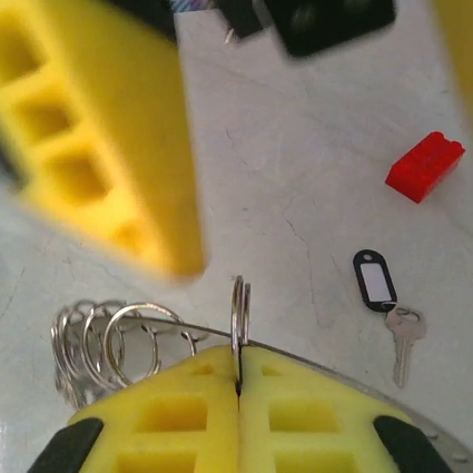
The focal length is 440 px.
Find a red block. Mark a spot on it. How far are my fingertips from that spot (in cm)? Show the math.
Where the fingertips would meet: pixel (237, 372), depth ≈ 9.3 cm
Red block: pixel (425, 166), depth ≈ 34.0 cm
Forward = object depth − fingertip depth = 34.0 − 9.3 = 24.7 cm
Right of the fingertips ≈ 15.0 cm
Down from the fingertips ≈ -6.7 cm
Total distance = √(forward² + right² + down²) = √(24.7² + 15.0² + (-6.7)²) = 29.7 cm
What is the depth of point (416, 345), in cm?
26.5
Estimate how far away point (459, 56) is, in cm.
7.7
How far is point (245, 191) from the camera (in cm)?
34.3
